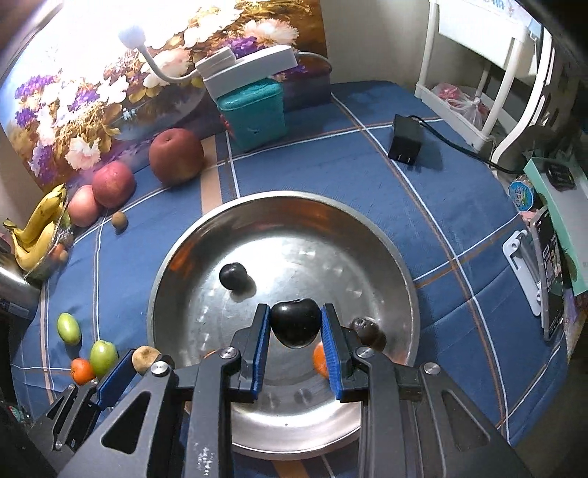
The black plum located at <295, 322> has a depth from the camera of 4.3 inches.
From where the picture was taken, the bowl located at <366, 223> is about 7.3 inches away.
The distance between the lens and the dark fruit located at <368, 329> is 6.4 inches.
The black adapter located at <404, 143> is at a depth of 8.9 inches.
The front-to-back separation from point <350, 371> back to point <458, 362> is 3.2 inches.
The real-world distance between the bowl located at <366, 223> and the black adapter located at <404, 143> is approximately 5.4 inches.
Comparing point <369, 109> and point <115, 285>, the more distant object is point <369, 109>.
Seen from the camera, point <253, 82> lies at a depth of 8.6 inches.
